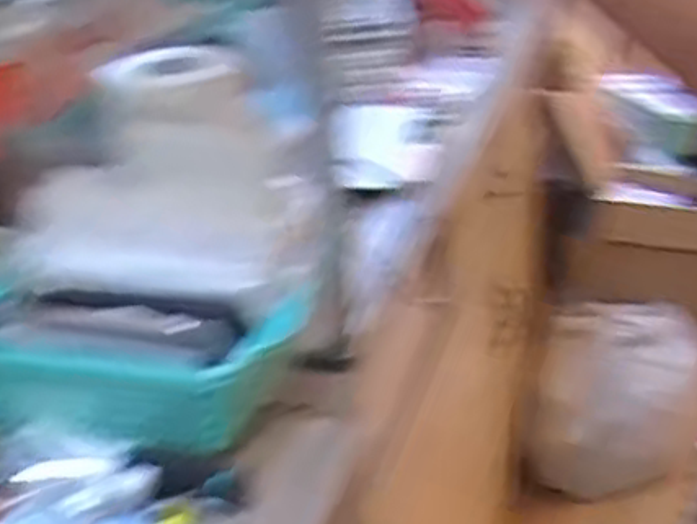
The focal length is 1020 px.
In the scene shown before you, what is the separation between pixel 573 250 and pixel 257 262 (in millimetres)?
1051

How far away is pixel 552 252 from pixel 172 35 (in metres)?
0.751

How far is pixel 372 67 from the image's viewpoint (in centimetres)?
117.5

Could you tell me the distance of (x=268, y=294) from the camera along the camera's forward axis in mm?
675

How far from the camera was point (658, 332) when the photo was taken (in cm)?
162.0

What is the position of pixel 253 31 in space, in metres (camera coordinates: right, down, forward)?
(-0.106, -0.260, 1.177)

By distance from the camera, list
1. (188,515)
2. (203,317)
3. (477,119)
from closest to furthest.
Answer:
(188,515) < (203,317) < (477,119)

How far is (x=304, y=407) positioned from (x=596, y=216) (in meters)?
0.995

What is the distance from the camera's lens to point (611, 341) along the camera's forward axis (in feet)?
5.285

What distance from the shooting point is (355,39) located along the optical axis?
3.793 ft

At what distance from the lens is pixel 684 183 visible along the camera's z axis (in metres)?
1.878

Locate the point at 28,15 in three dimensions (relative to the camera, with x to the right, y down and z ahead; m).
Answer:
(-0.235, -0.181, 0.777)

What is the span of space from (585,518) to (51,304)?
1.071m

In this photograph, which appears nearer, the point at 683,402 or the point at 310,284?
the point at 310,284

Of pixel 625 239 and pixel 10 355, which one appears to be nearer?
pixel 10 355

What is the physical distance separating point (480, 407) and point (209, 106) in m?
0.791

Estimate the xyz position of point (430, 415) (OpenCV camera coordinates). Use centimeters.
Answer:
(11.0, 20.7, 137.5)

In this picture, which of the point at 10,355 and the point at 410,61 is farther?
the point at 410,61

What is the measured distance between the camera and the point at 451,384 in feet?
4.505

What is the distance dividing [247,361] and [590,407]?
3.403ft

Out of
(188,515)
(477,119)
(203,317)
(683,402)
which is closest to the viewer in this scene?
(188,515)

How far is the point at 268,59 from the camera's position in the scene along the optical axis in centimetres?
120.2

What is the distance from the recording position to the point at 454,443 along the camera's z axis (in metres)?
1.402
